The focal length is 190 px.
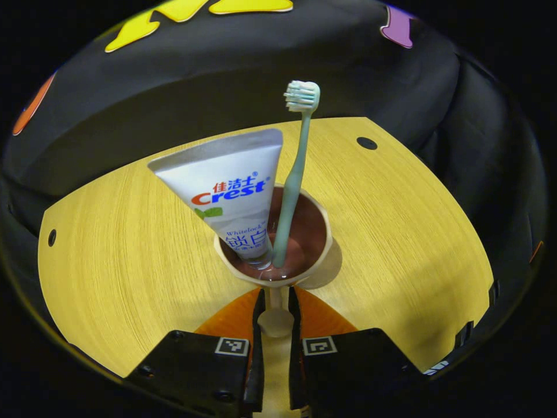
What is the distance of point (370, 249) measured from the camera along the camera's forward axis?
0.793 ft

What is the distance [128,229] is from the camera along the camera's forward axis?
24.5 cm

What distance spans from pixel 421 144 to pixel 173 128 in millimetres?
973

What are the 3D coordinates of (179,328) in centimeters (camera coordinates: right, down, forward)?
(-12.7, 17.3, 16.5)

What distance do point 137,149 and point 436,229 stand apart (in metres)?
0.626

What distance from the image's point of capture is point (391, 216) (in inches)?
10.96

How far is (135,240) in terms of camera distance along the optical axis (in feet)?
0.769

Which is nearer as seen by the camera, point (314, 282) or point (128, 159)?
point (314, 282)

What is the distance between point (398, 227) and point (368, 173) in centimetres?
13.6

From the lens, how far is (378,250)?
0.790 feet

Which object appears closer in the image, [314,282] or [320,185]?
[314,282]

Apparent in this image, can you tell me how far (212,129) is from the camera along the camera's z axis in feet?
1.090

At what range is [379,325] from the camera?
171 mm

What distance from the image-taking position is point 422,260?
0.228 metres

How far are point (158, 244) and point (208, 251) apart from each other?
0.282ft

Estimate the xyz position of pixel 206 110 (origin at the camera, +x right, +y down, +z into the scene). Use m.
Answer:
(-0.135, -0.213, 0.286)

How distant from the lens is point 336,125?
1.362 feet

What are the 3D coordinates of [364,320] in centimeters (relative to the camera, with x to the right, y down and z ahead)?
(11.0, 16.0, 17.9)

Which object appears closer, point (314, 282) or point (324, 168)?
point (314, 282)

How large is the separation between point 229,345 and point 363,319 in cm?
20.1

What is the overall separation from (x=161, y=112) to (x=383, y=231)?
17.82 inches
